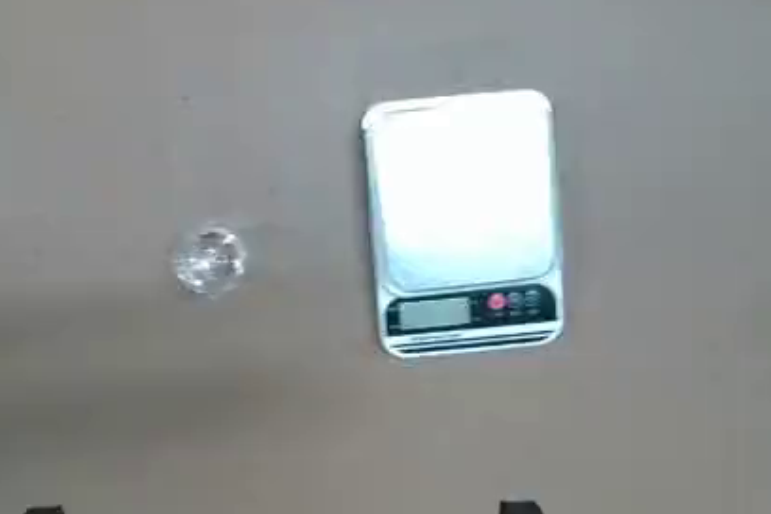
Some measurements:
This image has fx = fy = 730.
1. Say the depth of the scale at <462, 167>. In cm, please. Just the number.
56.0
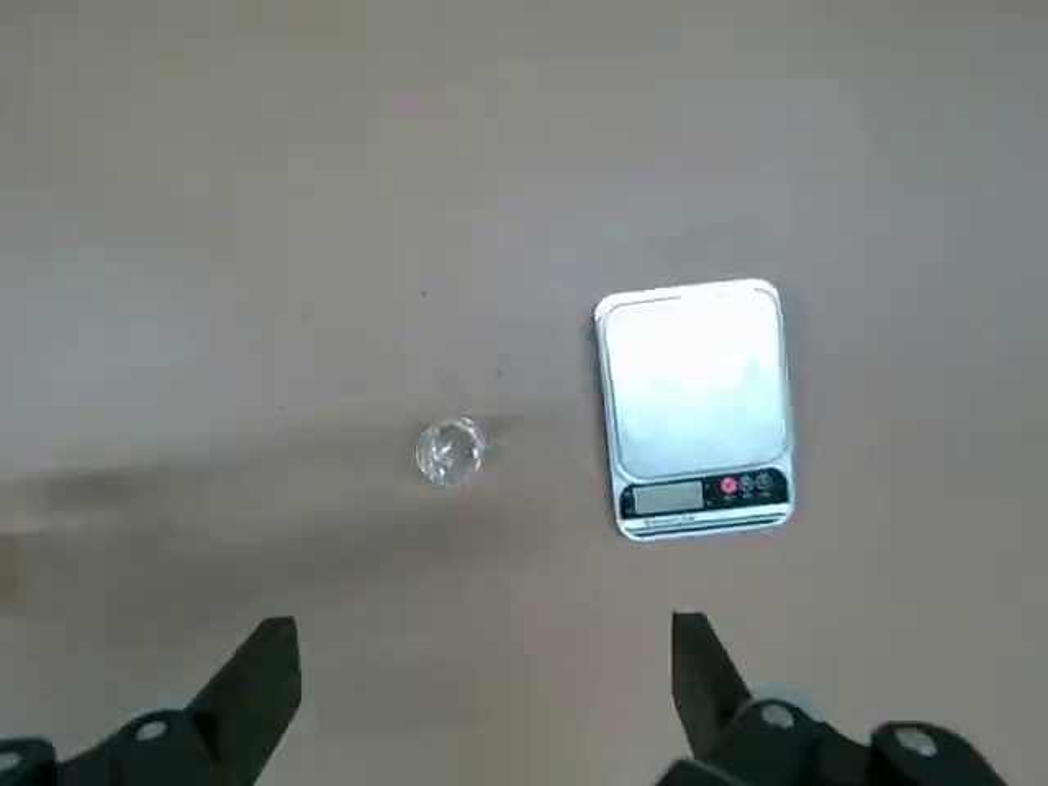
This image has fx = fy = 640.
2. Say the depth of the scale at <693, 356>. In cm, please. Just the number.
49.5
